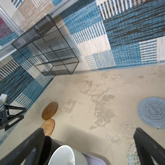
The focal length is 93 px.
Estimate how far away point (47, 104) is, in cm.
63.5
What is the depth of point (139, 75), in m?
0.45
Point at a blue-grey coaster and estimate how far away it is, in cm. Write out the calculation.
Location: (157, 112)
Edge pixels: (152, 127), (162, 98)
Size in the image = sqrt((162 - 152)**2 + (127 - 98)**2) = 31 px
Physical size ~ 10.4 cm
Depth = focal length * physical size / size in the image = 93 * 10.4 / 31 = 31.2 cm
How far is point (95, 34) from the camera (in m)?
0.51
